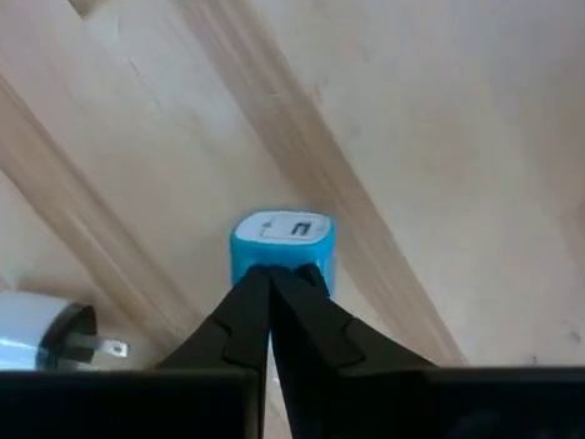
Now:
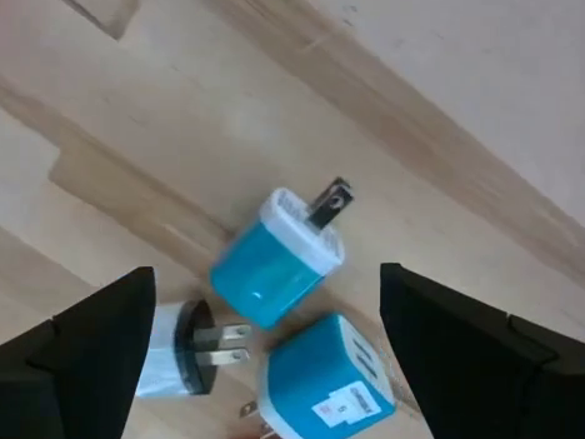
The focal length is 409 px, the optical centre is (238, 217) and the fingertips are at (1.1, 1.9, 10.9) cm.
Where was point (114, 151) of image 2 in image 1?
[42, 127]
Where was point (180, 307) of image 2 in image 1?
[63, 306]
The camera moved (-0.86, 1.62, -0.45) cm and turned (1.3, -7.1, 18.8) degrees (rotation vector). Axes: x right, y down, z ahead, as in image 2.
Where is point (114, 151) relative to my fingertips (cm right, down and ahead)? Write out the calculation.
In image 1: (42, 127)
Lens distortion: small
Without the rotation = (42, 127) rotated by (-1.3, 7.1, -18.8) degrees = (85, 197)
Parallax in y = 197 - 151 = 46 px
Pixels from centre = 197 - 217 = -20 px
Depth = (focal length · move down - pixels from centre · move ahead) / parallax = (409 · 1.62 - (-20) · (-0.45)) / 46 = (662.58 - 9) / 46 = 653.58 / 46 = 14.2 cm
Right of the camera = (x - centre x) · depth / focal length = (114 - 238) · 14.2 / 409 = -4.3 cm
Down from the camera = (y - centre y) · depth / focal length = (151 - 217) · 14.2 / 409 = -2.3 cm
Offset = (right, down, depth) - fingertips = (-4.3, -2.3, 14.2) - (1.1, 1.9, 10.9) = (-5.4, -4.2, 3.3) cm
If I closed now, would that point be between the fingertips? no
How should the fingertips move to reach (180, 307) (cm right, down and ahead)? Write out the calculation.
In image 1: (63, 306)
Lens distortion: small
Without the rotation = (63, 306) rotated by (-1.3, 7.1, -18.8) degrees = (156, 354)
Parallax in y = 354 - 307 = 47 px
Pixels from centre = 354 - 217 = 137 px
Depth = (focal length · move down - pixels from centre · move ahead) / parallax = (409 · 1.62 - 137 · (-0.45)) / 47 = (662.58 - (-61.65)) / 47 = 724.23 / 47 = 15.4 cm
Right of the camera = (x - centre x) · depth / focal length = (180 - 238) · 15.4 / 409 = -2.2 cm
Down from the camera = (y - centre y) · depth / focal length = (307 - 217) · 15.4 / 409 = 3.4 cm
Offset = (right, down, depth) - fingertips = (-2.2, 3.4, 15.4) - (1.1, 1.9, 10.9) = (-3.3, 1.5, 4.5) cm
If I closed now, would that point be between the fingertips? no
